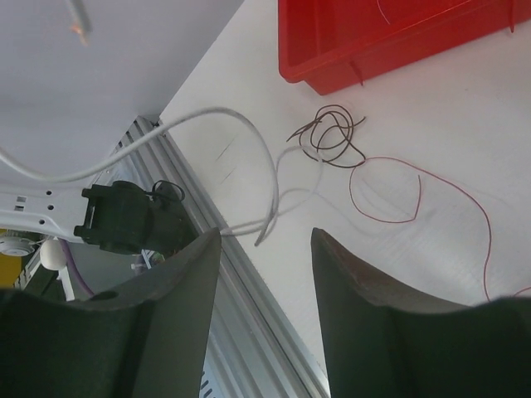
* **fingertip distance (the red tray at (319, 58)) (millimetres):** 259
